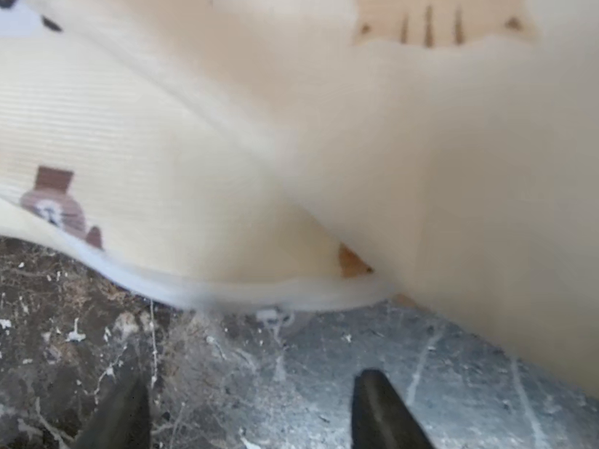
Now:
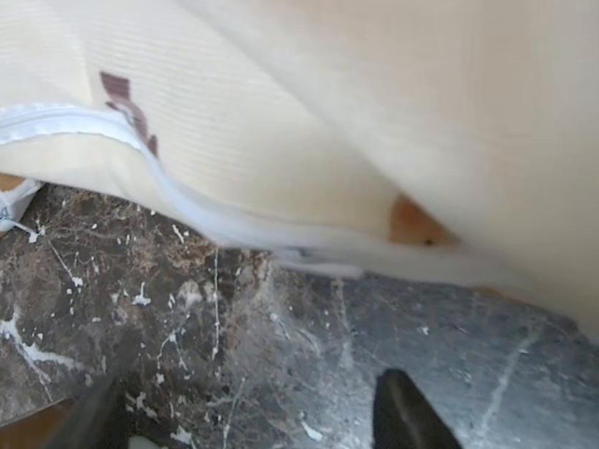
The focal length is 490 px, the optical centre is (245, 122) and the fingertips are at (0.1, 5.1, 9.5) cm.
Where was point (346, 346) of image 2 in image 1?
[279, 360]
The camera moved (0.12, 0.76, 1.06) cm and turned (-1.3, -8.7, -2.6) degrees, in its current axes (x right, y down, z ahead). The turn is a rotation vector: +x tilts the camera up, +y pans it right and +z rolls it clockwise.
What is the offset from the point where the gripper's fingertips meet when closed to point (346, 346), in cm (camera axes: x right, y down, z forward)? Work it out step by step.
In image 1: (279, 360)
Lens distortion: small
With the camera's turn undone = (279, 360) rotated by (1.3, 8.7, 2.6) degrees = (344, 354)
Shift in y = 354 − 346 = 8 px, too small to triangulate
Depth ≈ 18.2 cm
Right of the camera ≈ 3.7 cm
Down from the camera ≈ 7.8 cm
From the fingertips = (right, down, depth) − fingertips = (3.7, 7.8, 18.2) − (0.1, 5.1, 9.5) = (3.6, 2.7, 8.7) cm
Between the fingers? no
